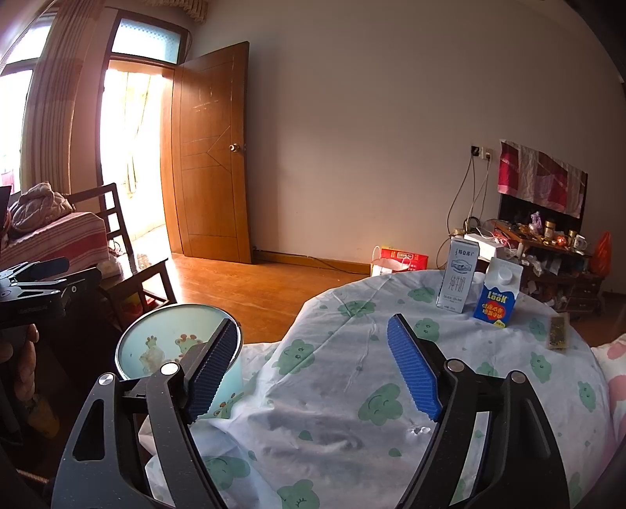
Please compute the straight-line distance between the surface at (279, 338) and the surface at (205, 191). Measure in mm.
Approx. 1395 mm.

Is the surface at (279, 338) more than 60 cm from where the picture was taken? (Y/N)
Y.

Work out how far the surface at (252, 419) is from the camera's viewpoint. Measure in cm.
Approx. 20.3 cm.

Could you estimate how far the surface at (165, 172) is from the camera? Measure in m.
Approx. 1.911 m.

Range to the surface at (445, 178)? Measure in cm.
Approx. 143.9 cm.

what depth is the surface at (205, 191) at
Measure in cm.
Approx. 186.7 cm.

